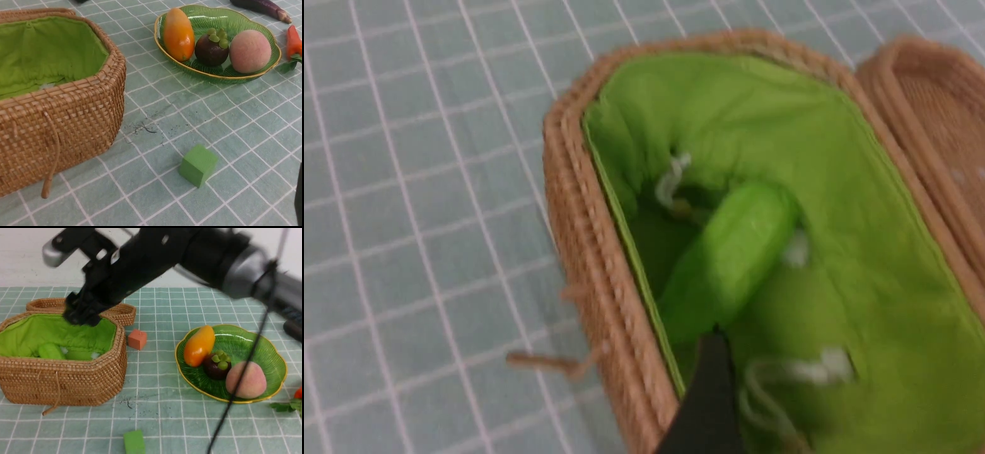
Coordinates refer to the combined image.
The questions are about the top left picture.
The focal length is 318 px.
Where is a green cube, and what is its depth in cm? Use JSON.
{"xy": [198, 165], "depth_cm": 40.6}
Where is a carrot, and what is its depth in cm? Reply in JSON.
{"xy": [295, 43], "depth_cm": 67.7}
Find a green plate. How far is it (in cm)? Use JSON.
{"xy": [215, 16], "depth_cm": 73.6}
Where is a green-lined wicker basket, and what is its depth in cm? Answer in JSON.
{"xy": [39, 127], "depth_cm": 33.3}
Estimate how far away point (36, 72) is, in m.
0.474
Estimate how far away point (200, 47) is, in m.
0.601
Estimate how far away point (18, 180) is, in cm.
35.9
